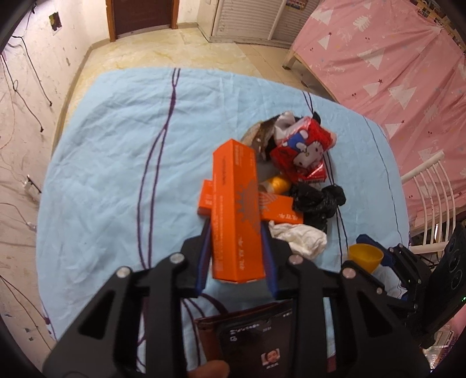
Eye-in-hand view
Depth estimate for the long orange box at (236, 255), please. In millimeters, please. 93 millimeters
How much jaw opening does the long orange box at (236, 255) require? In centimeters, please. 3.0 centimeters
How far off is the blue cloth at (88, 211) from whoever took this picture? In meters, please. 0.122 meters
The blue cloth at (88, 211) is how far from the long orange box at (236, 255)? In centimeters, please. 14.1 centimeters
